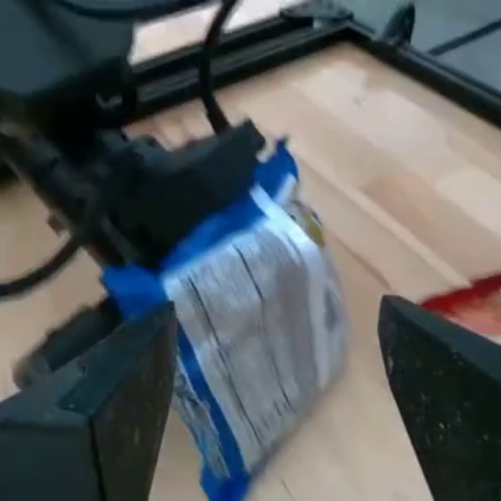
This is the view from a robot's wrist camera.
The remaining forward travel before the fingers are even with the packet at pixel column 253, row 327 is 7.1 centimeters.
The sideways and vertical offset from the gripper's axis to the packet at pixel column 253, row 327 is 0.2 centimeters left and 4.1 centimeters down.
